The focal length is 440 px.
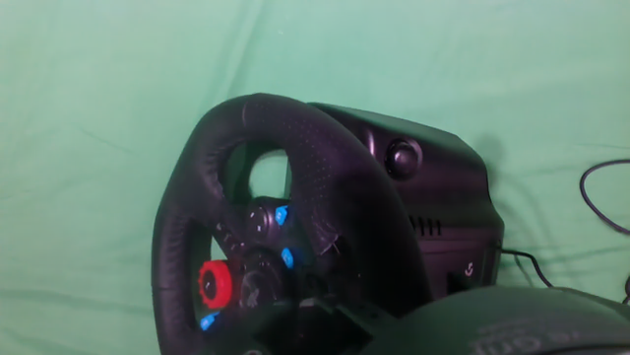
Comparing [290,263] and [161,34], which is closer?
[290,263]

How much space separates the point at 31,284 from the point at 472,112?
1.592ft

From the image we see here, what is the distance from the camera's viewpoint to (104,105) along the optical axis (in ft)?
1.430

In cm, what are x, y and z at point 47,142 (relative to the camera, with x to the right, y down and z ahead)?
(-27.0, -3.6, 44.0)

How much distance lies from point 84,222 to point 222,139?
0.239 metres

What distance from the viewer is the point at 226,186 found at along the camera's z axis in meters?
0.346

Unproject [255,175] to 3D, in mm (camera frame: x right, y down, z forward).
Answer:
(-67, -4, 451)

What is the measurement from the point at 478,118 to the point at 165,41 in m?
0.315

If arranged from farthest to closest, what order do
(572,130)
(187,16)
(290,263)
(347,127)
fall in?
(572,130)
(187,16)
(347,127)
(290,263)

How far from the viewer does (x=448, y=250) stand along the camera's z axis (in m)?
0.347

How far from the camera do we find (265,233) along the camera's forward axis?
296mm

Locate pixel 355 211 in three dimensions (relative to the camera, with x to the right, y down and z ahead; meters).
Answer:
(0.017, 0.016, 0.218)

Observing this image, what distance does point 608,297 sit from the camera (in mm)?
479

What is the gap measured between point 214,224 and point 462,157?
212 millimetres

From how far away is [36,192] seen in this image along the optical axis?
0.448 meters

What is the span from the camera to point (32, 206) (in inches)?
17.73

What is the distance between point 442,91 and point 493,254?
6.44 inches

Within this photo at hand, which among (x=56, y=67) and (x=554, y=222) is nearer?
(x=56, y=67)

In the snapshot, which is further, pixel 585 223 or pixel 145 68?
pixel 585 223

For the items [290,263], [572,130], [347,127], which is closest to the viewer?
[290,263]

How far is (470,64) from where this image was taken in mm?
438

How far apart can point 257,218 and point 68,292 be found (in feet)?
0.953

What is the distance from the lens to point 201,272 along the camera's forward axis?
0.349 meters
